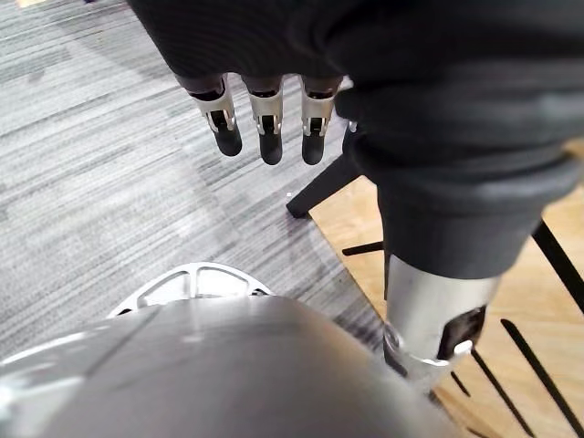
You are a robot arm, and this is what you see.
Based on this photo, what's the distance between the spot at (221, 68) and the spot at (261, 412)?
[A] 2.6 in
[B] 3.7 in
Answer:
B
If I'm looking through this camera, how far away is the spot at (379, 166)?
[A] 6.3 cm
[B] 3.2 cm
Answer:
A
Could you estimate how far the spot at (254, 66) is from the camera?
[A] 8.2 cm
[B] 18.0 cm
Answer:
A
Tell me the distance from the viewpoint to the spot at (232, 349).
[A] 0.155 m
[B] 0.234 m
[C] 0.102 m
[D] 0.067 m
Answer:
C
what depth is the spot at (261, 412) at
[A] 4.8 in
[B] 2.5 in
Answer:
B
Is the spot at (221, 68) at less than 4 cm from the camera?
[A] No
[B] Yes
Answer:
A
